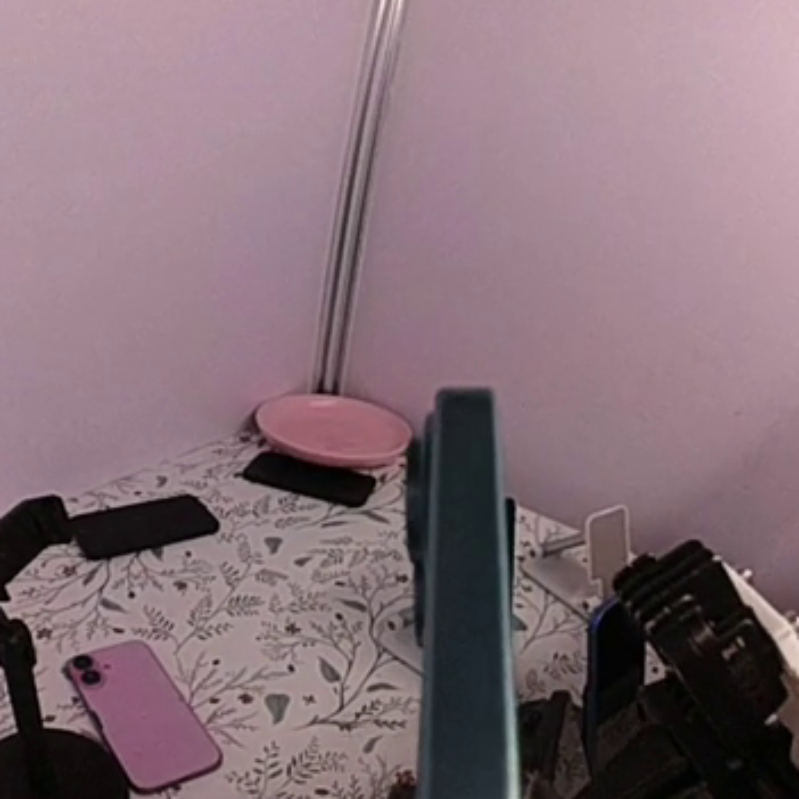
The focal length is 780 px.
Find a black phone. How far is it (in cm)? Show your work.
Location: (274, 470)
Edge pixels: (248, 465), (370, 493)
Size in pixels = sqrt((370 - 248)^2 + (493 - 465)^2) = 125 px
Physical size ≈ 14.8 cm
Depth = focal length * physical size / size in pixels = 780 * 14.8 / 125 = 92.4 cm
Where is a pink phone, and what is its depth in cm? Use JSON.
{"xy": [146, 725], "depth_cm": 49.5}
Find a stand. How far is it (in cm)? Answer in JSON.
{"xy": [46, 788], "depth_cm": 40.4}
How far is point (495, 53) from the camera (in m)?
0.848
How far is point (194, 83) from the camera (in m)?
0.703
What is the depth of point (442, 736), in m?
0.064
